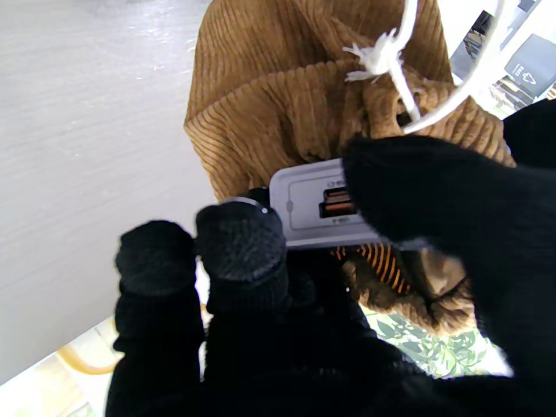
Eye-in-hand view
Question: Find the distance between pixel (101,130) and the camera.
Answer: 9.5 inches or so.

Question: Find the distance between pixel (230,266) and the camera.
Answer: 3.1 inches or so.

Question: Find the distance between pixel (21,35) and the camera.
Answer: 6.6 inches or so.

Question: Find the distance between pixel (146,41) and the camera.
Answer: 8.5 inches or so.

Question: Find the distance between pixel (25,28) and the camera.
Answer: 6.5 inches or so.

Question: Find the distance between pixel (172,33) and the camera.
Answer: 8.8 inches or so.

